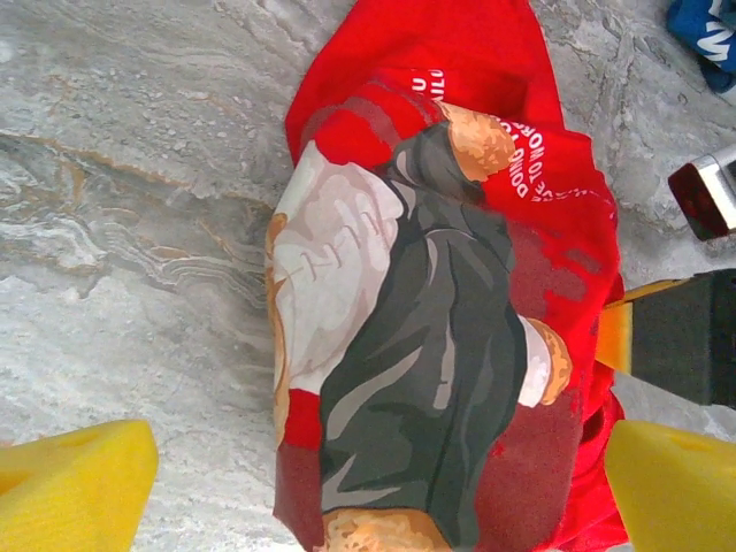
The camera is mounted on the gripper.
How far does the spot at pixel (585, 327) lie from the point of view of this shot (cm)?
17.1 centimetres.

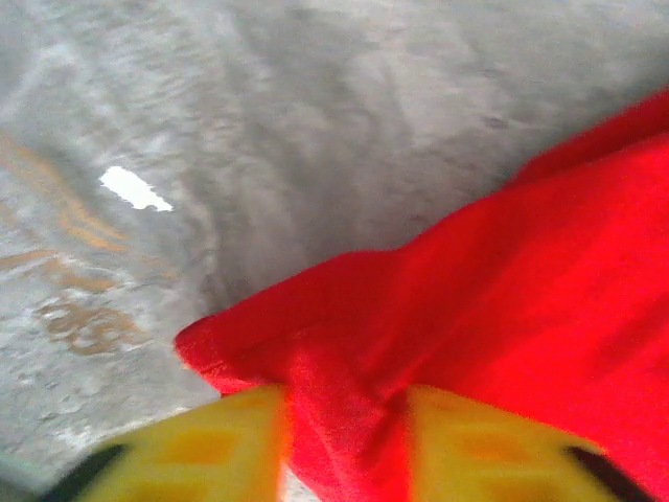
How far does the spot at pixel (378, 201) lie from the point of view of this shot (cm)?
9.9 centimetres.

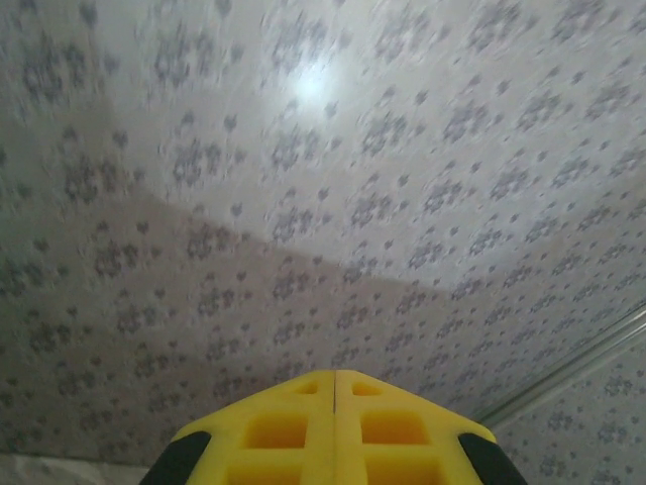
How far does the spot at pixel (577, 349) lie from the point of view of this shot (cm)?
79.9 centimetres.

